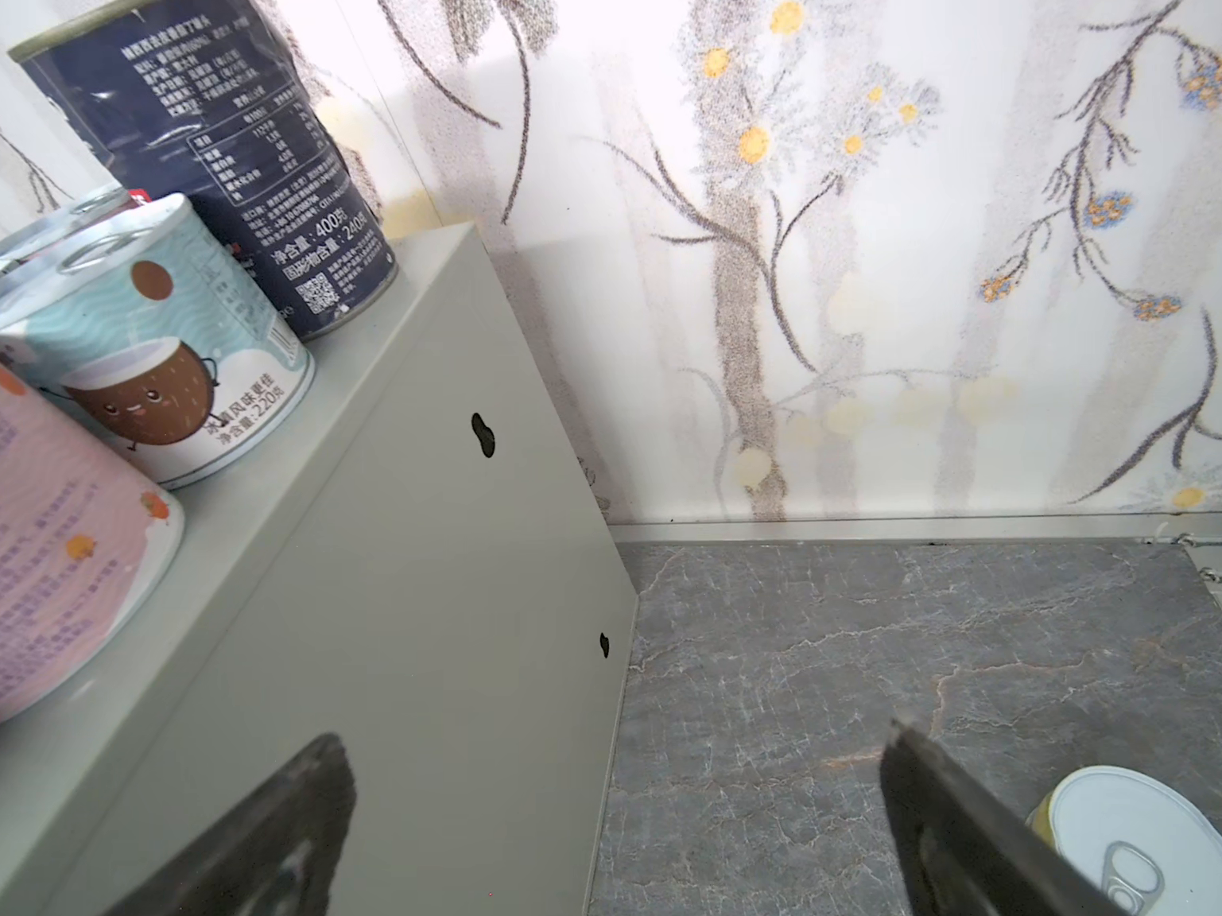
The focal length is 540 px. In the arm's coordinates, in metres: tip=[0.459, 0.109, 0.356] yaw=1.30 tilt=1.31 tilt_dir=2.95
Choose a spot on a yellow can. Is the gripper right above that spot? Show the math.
Yellow can: at (1146, 859)
Spot straight below the gripper: below the picture
Offset right in the picture: about 0.196 m
Offset up in the picture: about 0.034 m
Picture right, in the arm's axes = (cos(yaw), sin(yaw)) = (cos(1.30), sin(1.30)) = (0.267, 0.964)
Picture up, in the arm's axes = (-sin(yaw), cos(yaw)) = (-0.964, 0.267)
Move = offset right * picture right + offset up * picture up = 0.196 * (0.267, 0.964) + 0.034 * (-0.964, 0.267) = (0.020, 0.198) m
New position = tip + move = (0.459, 0.109) + (0.020, 0.198) = (0.479, 0.307) m
Distance to move = sqrt(0.020^2 + 0.198^2) = 0.199 m
Lined up (within 0.02 m)? 0.199 >= 0.02, so no
